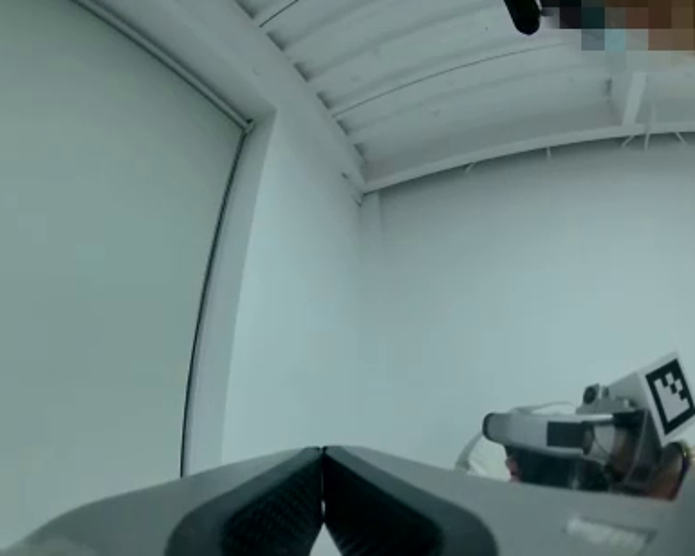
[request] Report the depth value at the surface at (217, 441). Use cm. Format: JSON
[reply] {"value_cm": 72.6}
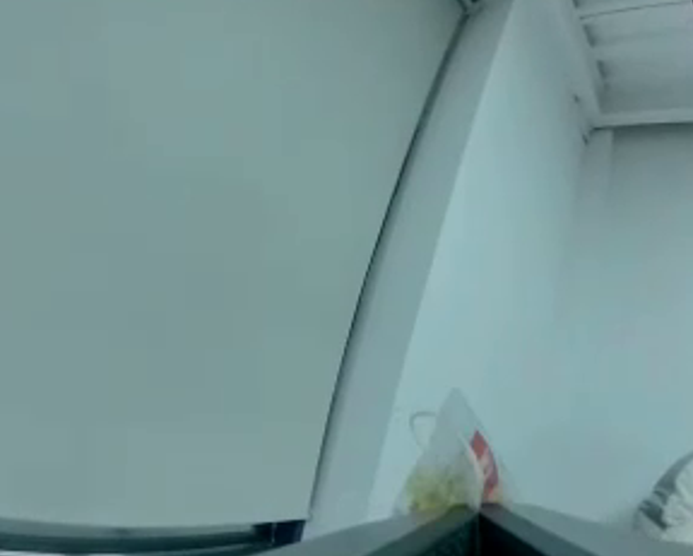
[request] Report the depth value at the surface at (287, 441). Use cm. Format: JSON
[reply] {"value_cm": 93.3}
